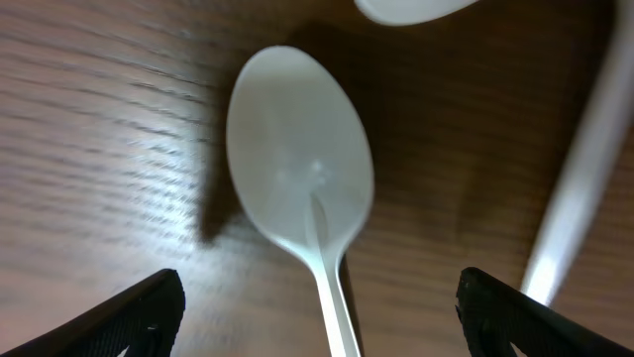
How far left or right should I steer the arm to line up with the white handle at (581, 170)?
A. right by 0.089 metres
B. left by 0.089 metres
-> A. right by 0.089 metres
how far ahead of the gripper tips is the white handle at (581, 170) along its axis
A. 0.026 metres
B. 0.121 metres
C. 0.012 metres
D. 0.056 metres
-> A. 0.026 metres
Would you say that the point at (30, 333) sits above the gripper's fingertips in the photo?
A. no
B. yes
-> A. no
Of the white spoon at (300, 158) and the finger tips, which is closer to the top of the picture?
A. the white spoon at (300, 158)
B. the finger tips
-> A. the white spoon at (300, 158)
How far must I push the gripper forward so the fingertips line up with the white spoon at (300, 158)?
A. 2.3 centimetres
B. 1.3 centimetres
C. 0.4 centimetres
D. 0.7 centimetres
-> A. 2.3 centimetres
